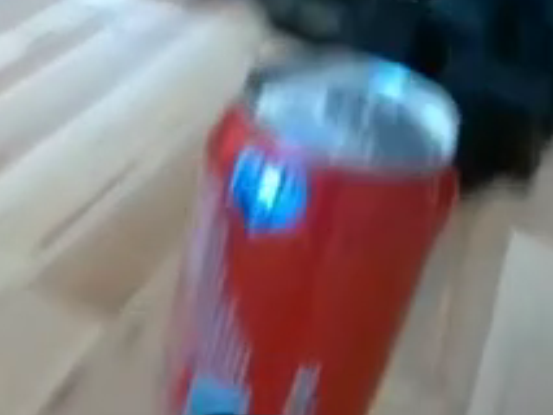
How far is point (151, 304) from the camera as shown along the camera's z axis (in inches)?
12.76

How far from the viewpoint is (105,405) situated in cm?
27.3

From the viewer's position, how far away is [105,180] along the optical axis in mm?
392

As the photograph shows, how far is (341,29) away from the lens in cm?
29.6

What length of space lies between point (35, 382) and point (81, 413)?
21mm

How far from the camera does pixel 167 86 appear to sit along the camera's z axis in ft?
1.605

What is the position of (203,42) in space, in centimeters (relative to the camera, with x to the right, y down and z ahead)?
(-4.9, -10.5, 55.5)

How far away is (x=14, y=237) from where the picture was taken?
340mm

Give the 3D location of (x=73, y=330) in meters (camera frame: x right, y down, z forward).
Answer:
(-0.075, 0.045, 0.301)

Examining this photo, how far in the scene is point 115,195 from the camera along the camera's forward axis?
1.257ft

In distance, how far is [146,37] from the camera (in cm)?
54.1

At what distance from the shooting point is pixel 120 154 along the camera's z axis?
1.363 ft

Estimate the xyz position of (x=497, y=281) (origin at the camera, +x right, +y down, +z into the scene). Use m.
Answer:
(0.098, 0.034, 0.393)
